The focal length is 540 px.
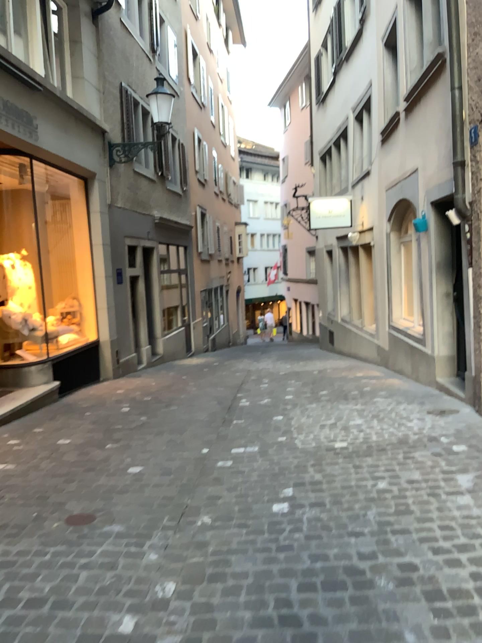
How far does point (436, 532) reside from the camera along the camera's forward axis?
8.91 ft

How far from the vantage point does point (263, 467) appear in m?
3.92

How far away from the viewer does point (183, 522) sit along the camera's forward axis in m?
3.04

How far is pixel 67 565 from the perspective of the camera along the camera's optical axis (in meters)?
2.58

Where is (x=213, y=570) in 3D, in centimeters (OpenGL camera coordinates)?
(-12, -119, -250)

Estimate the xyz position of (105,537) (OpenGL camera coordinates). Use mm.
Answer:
(-721, -1195, -2871)

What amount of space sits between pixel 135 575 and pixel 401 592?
46.7 inches

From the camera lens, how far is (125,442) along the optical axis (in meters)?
4.72

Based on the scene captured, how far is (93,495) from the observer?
3.48m

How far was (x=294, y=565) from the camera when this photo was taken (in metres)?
2.49

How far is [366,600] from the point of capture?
2.19m

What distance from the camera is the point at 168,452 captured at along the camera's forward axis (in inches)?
174

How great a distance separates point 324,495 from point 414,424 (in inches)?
65.1

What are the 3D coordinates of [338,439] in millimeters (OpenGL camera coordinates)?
(819, -1035, -4430)

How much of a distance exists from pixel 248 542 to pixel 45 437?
9.28 feet
